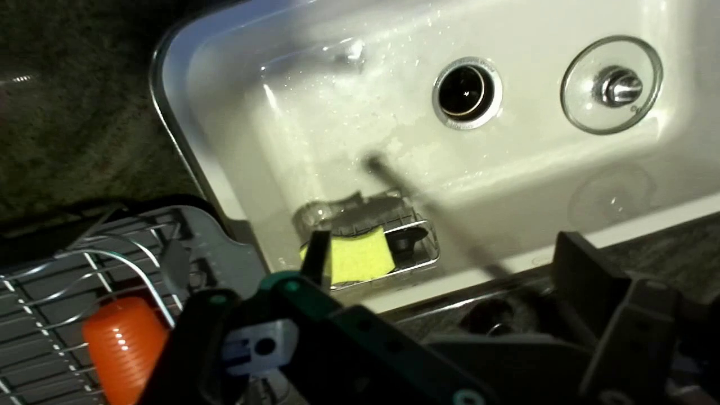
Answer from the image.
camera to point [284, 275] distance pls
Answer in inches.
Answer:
Roughly 4.7 in.
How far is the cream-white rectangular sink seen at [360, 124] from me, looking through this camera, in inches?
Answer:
I'd estimate 25.7 in.
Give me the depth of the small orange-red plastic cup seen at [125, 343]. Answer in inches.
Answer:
Looks like 15.4 in.
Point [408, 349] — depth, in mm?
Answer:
84 mm.
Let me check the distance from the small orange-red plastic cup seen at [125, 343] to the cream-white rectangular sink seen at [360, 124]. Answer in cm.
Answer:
Around 43.0 cm.
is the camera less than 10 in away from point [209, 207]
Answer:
No.
